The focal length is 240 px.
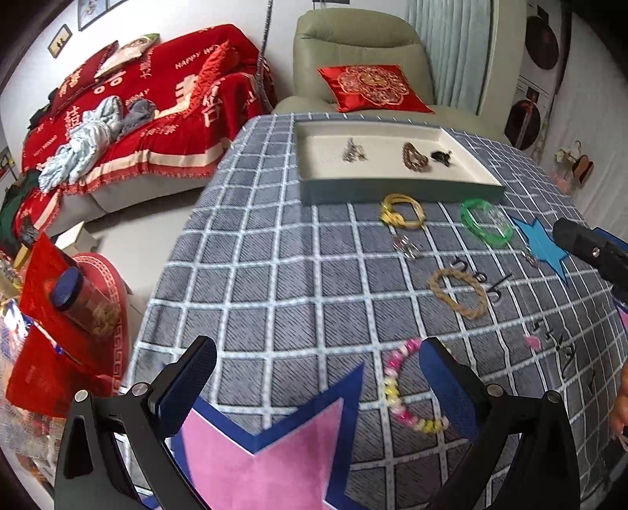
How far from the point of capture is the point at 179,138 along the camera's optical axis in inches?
30.55

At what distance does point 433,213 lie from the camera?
256mm

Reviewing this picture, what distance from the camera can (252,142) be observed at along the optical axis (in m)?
0.367

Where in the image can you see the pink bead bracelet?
[400,392]

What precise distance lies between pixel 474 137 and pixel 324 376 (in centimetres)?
64.1

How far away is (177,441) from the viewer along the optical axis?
0.392 ft

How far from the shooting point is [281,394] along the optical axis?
147 millimetres

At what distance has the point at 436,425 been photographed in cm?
12.5

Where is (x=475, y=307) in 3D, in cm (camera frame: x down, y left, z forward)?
(3.5, -14.1, 18.0)

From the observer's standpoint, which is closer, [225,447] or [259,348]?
[225,447]

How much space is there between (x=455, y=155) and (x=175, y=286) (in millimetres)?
470

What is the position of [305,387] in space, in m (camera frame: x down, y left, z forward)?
(0.080, 0.008, 0.150)

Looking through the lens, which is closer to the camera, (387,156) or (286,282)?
(286,282)

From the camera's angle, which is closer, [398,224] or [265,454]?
[265,454]

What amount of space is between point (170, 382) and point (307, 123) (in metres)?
0.417

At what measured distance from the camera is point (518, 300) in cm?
18.2

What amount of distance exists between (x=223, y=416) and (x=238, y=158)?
1.113 ft

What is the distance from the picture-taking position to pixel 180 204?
1162mm
